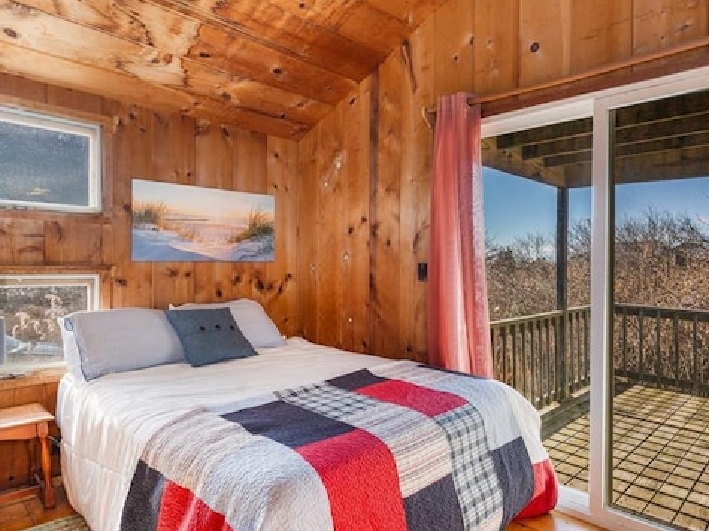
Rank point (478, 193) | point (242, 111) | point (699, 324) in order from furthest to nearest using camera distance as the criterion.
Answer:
1. point (242, 111)
2. point (478, 193)
3. point (699, 324)

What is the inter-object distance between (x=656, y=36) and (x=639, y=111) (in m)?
0.32

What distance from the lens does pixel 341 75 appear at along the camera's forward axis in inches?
126

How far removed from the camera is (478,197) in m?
2.54

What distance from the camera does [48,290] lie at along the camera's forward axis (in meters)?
2.69

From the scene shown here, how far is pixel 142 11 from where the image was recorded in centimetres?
234

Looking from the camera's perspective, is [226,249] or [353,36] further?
[226,249]

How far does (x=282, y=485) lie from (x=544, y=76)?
2.25m

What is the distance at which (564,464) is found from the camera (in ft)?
8.46

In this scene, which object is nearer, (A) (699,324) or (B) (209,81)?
(A) (699,324)

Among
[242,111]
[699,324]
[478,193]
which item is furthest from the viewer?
[242,111]

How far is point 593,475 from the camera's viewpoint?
2.20 metres

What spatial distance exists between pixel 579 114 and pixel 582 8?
19.8 inches

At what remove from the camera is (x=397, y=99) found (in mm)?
3071

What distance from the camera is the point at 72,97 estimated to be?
2.73m

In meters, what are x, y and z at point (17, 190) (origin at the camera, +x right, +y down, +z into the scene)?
(-1.78, -0.40, 2.59)

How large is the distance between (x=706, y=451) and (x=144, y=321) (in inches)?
119

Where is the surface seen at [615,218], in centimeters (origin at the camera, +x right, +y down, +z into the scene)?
(127, -23, 218)

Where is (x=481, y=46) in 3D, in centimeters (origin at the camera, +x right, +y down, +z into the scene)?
(74, -126, 263)

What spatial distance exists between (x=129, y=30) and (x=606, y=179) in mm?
2488

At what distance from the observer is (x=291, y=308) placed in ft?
12.5

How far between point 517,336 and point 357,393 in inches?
55.3

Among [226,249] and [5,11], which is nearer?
[5,11]
